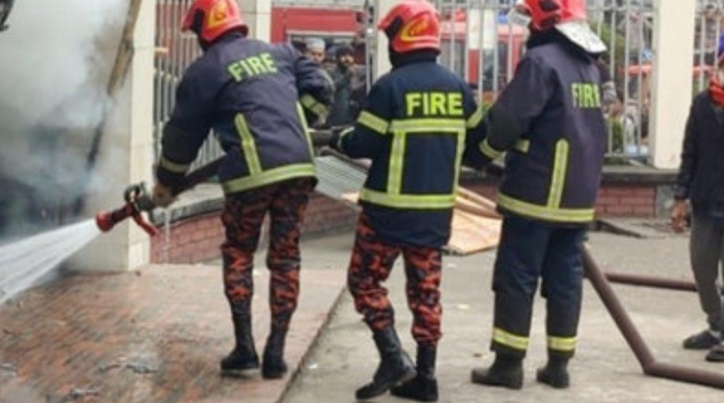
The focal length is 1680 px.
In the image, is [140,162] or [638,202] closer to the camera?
[140,162]

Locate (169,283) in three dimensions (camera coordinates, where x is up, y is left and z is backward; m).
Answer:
(-0.48, 1.12, -9.83)

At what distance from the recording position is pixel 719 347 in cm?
848

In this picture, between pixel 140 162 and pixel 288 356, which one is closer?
pixel 288 356

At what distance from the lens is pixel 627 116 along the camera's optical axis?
15756mm

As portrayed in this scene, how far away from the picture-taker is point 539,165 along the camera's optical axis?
7.51m

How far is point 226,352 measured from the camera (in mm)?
7915

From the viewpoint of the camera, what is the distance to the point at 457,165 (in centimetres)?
724

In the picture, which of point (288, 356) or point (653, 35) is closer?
point (288, 356)

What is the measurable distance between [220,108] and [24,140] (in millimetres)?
2679

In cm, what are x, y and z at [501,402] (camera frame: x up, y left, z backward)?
(-89, -62, -749)

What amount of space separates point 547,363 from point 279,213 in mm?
1588

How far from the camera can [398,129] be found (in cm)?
715

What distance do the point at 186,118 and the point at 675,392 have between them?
2.58m

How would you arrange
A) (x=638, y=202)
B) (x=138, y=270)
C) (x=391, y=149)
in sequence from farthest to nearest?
1. (x=638, y=202)
2. (x=138, y=270)
3. (x=391, y=149)

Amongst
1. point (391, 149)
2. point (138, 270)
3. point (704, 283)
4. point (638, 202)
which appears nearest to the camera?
point (391, 149)

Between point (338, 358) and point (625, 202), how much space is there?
24.4 ft

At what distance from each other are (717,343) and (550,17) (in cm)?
206

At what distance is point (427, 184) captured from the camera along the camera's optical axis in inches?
281

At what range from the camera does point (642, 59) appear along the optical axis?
15693 millimetres

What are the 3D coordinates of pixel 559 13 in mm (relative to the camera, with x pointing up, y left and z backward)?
(854, -900, -7634)

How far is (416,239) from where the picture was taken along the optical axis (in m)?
7.13

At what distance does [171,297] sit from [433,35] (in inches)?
108
